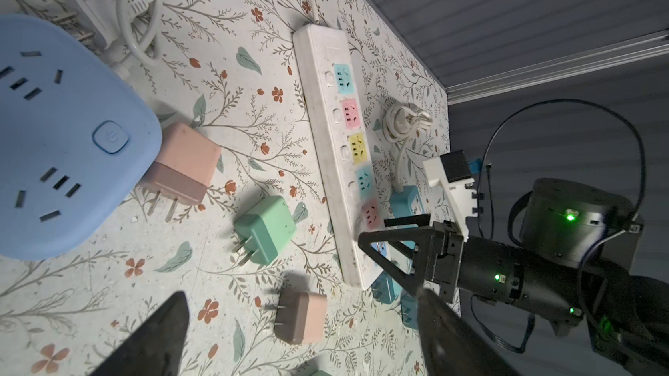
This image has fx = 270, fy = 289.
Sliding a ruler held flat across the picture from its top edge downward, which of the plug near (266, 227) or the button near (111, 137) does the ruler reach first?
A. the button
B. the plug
A
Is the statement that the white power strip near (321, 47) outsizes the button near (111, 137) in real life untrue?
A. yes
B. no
B
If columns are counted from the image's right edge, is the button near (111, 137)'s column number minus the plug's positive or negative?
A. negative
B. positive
B
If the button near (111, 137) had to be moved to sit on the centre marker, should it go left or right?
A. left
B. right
B
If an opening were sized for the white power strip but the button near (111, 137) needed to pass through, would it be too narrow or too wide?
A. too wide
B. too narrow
A
